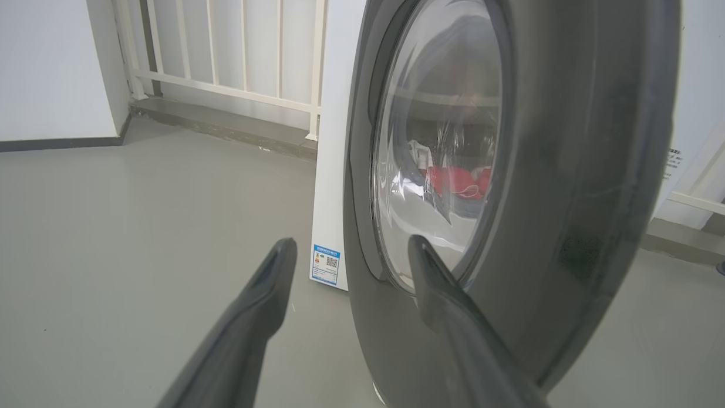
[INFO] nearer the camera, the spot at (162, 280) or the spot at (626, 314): the spot at (162, 280)
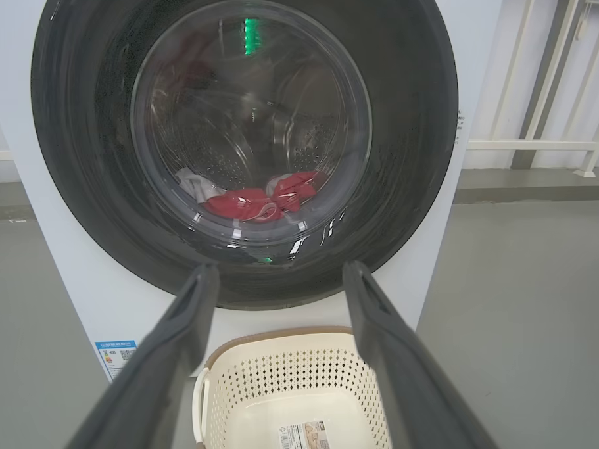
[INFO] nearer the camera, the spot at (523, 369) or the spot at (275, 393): the spot at (275, 393)
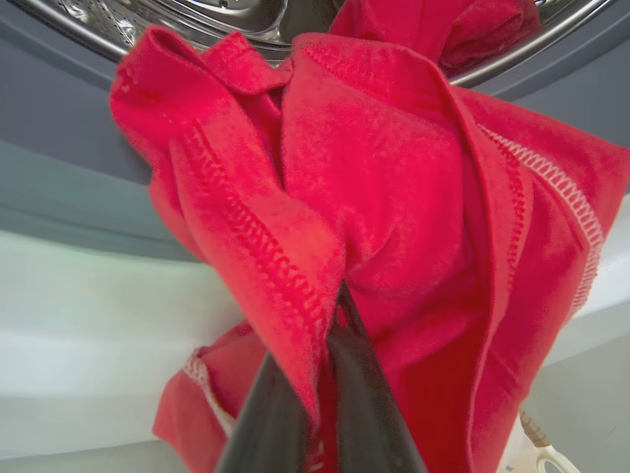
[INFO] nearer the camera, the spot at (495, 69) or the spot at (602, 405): the spot at (495, 69)
